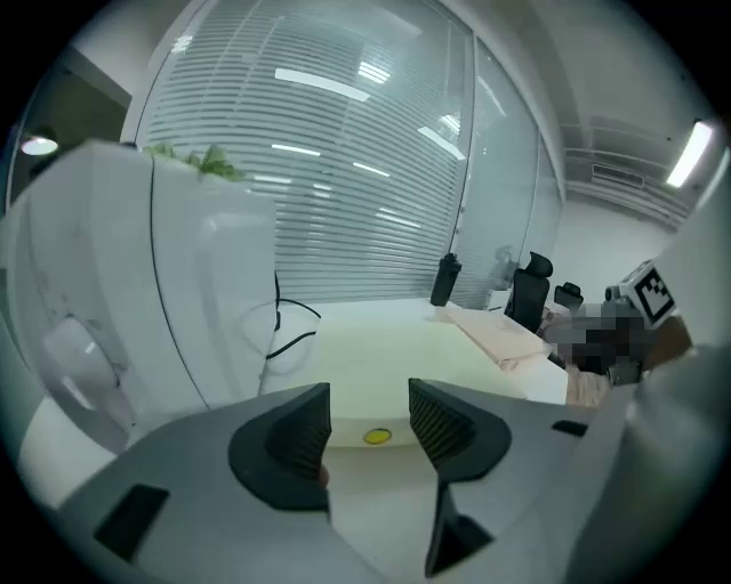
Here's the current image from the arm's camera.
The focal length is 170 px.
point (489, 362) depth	10.3 in
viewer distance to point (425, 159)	19.9 in
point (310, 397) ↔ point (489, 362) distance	12.6 in
